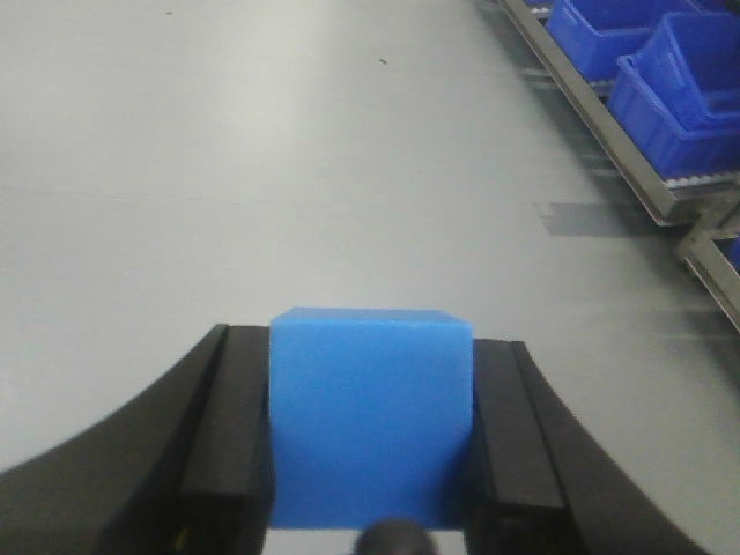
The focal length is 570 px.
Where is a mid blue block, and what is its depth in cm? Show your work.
Position in the image: (371, 386)
Edges: (271, 418), (471, 418)
Apparent size = 471 - 271 = 200 px
Real size ≈ 3.3 cm
Depth = focal length * real size / apparent size = 570 * 3.3 / 200 = 9.4 cm
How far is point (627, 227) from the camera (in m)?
1.712
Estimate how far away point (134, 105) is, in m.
1.753
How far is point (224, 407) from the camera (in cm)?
9.4
